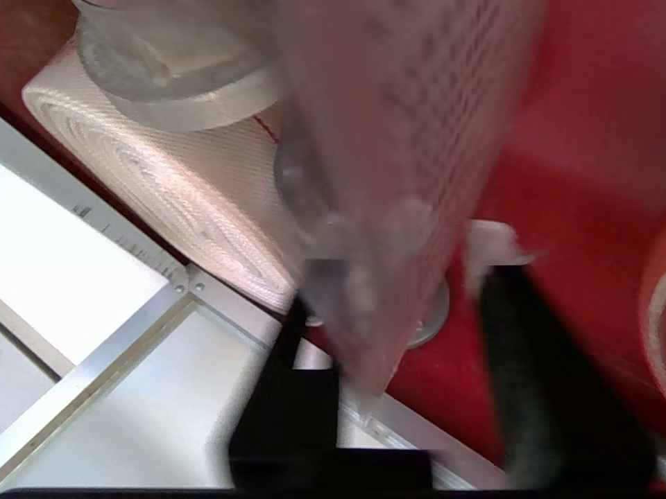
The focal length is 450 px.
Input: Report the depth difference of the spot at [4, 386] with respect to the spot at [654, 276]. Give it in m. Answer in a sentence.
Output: It's 0.471 m deeper.
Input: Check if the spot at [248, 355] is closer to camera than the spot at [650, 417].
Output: No
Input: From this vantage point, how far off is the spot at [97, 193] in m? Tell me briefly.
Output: Looks like 0.376 m.
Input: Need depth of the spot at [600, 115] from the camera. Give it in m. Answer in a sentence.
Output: It's 0.187 m away.
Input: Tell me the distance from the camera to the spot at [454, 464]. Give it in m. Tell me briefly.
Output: 0.348 m.
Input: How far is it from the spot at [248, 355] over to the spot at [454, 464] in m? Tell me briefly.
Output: Around 0.215 m, point to point.
